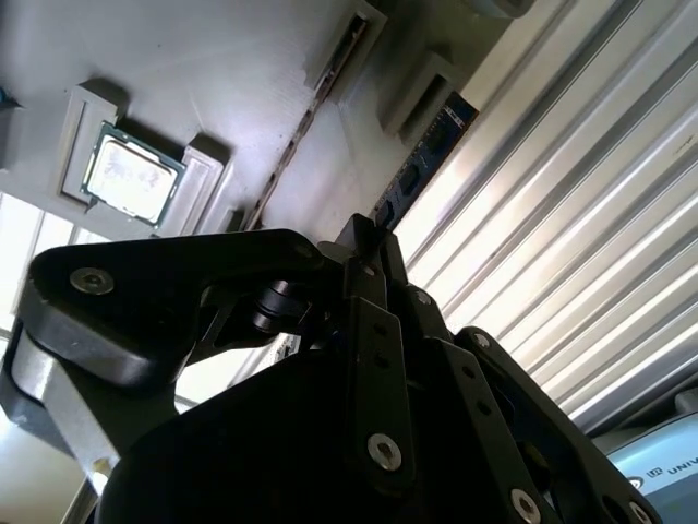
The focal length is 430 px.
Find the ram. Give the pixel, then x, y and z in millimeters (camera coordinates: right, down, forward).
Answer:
[424, 161], at (25, -32, 137)

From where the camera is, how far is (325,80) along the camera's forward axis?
167mm

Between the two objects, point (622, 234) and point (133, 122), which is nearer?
point (133, 122)

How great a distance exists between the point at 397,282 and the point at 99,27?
0.155 m

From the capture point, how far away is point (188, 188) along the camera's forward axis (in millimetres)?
196

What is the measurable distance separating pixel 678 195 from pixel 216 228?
0.234 m

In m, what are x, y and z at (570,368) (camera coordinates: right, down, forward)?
(0.147, 0.071, 0.283)

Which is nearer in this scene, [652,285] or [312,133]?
[312,133]

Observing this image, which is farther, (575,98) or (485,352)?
(575,98)

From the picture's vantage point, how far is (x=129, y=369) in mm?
68

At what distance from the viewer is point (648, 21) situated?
0.176 meters

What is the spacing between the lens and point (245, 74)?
0.179 metres

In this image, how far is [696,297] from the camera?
25.3cm

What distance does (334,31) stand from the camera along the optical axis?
0.170 metres

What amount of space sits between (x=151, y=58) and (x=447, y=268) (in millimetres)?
174

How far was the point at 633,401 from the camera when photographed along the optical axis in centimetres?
30.0

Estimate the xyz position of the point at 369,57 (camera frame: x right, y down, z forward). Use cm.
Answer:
(0.9, -8.3, 17.6)

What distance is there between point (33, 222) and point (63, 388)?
19.8cm
